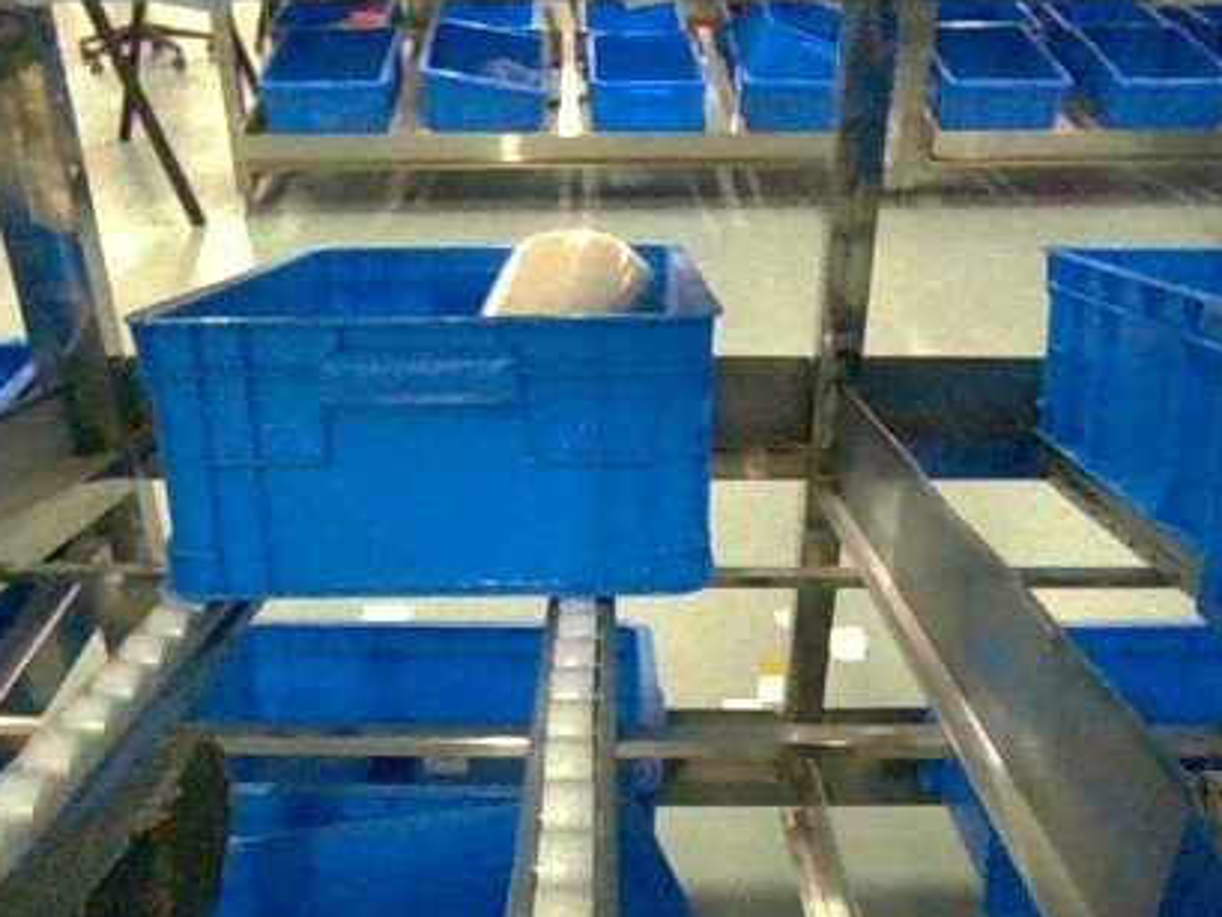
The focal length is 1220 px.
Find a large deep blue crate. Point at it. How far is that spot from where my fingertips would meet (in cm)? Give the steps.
Where the fingertips would meet: at (741, 775), depth ~ 10.0 cm
Large deep blue crate: at (363, 434), depth ~ 65.4 cm
Forward = object depth - fingertip depth = 65.4 - 10.0 = 55.4 cm
Right of the fingertips ~ -15.6 cm
Down from the fingertips ~ -5.9 cm
Straight-line distance = sqrt(forward**2 + right**2 + down**2) = sqrt(55.4**2 + (-15.6)**2 + (-5.9)**2) = 57.9 cm
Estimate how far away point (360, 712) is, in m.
1.260
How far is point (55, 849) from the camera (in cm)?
8.2
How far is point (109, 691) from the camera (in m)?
0.606
